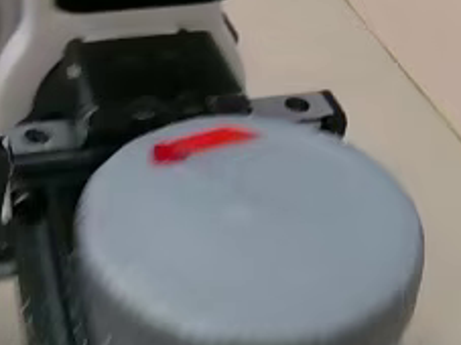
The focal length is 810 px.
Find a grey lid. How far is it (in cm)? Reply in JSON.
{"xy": [250, 266], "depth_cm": 10.1}
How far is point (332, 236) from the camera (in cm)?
10.5
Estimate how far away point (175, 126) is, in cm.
13.1
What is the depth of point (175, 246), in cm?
10.4
